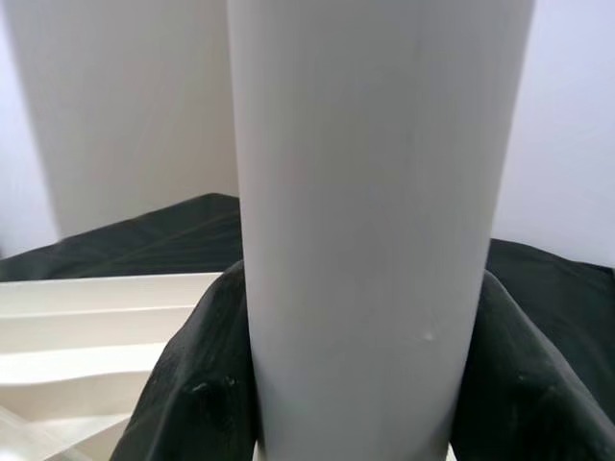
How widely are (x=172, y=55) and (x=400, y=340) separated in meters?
0.880

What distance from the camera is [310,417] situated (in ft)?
0.200

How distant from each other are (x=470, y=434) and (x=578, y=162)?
1.609ft

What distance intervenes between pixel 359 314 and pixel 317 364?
0.010 meters

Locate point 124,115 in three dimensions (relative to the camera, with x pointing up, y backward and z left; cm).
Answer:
(22.5, -79.5, 37.5)

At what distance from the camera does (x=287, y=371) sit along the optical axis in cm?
6.0

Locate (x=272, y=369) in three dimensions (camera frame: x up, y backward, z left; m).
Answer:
(-0.023, -0.062, 0.006)

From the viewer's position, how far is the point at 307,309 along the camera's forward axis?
0.056 meters

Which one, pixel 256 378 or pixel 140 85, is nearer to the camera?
pixel 256 378

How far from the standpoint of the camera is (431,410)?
0.061 metres

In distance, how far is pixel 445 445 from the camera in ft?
0.220

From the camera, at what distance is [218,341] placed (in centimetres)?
6.2

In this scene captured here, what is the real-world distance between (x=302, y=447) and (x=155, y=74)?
2.855ft

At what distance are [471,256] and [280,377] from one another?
1.36 inches

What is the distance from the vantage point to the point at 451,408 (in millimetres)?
64

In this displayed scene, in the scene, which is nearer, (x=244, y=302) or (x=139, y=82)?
(x=244, y=302)

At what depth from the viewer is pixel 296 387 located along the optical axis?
0.197ft

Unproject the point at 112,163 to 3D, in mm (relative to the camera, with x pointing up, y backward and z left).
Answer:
(130, -813, 408)

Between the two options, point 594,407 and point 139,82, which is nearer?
point 594,407

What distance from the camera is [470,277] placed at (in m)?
0.057
